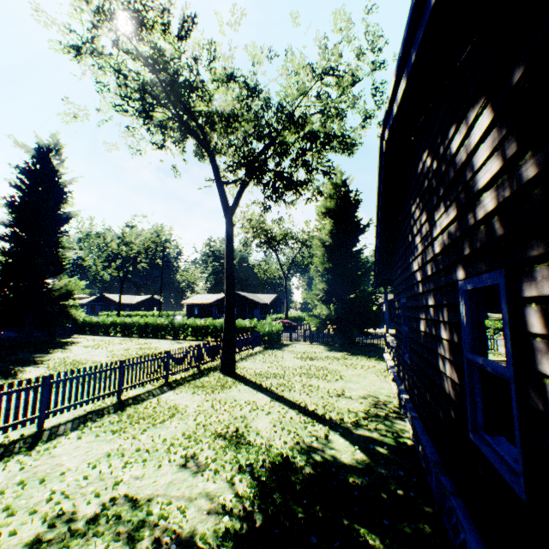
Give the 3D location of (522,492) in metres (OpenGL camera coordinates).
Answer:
(1.69, -1.49, -1.87)

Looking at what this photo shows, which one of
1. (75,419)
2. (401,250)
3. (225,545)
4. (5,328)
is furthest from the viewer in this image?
(5,328)

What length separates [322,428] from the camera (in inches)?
297

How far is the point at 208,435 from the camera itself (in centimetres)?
705

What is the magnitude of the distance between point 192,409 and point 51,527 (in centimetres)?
488

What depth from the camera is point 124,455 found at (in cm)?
604

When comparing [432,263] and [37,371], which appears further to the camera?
[37,371]

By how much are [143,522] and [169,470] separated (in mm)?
1368

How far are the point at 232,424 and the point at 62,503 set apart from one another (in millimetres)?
3980

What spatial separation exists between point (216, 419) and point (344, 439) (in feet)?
12.0

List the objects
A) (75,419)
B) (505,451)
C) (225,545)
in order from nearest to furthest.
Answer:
(505,451) < (225,545) < (75,419)

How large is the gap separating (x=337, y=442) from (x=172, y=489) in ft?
12.6

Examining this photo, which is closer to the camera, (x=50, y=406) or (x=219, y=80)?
(x=50, y=406)

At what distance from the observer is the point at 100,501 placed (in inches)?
182

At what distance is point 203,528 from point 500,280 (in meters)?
5.05

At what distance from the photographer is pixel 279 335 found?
2578 cm

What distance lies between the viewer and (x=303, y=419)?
805cm

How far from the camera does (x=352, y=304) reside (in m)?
22.9

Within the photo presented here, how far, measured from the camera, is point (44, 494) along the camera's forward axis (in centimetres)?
477

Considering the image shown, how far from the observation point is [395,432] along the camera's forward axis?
24.0 feet

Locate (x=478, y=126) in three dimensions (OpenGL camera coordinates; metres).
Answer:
(1.80, 1.31, -2.43)

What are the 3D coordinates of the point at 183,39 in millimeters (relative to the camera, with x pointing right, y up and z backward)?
(-4108, 10589, -12344)

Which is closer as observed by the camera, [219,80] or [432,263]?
[432,263]
